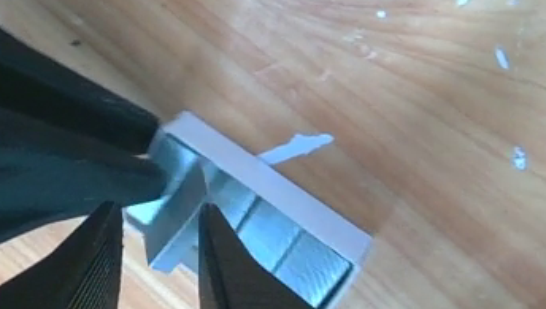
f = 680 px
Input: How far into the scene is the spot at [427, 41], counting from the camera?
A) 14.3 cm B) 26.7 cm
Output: A)
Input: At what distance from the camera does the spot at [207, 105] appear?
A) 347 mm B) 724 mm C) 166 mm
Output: C)
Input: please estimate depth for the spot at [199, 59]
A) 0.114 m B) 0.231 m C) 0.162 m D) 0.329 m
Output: C)
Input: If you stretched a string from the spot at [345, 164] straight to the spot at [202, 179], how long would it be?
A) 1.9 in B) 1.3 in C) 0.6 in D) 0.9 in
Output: B)
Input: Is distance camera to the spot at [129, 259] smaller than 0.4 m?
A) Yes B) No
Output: A)
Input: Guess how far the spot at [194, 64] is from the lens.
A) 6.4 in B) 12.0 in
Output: A)
